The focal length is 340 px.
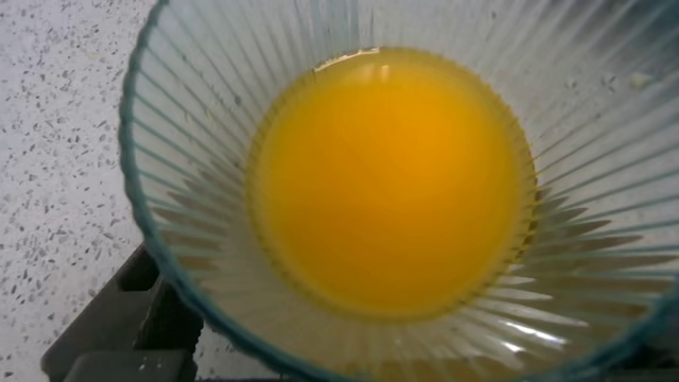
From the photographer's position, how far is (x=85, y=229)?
162 millimetres

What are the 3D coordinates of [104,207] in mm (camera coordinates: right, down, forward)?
(-111, 9, 165)

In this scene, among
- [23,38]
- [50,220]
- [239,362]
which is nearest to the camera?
[239,362]

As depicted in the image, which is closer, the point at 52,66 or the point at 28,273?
the point at 28,273

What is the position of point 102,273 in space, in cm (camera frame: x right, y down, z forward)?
(-10.5, 3.8, 15.5)

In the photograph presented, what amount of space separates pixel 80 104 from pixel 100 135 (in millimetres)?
25

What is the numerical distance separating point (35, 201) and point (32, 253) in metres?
0.026

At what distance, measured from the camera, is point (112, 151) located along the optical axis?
174mm

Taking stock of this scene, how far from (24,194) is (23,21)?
0.116m

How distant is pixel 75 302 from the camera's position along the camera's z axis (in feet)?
0.497

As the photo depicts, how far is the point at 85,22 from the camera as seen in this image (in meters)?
0.203

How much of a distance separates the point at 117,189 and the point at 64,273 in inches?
1.73

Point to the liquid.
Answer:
(393, 181)

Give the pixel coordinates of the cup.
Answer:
[202, 202]

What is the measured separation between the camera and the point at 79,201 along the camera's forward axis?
0.547ft

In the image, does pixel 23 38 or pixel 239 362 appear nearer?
pixel 239 362

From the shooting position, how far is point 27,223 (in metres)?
0.165

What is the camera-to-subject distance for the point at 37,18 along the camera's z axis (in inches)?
8.15

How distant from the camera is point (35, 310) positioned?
0.152 metres
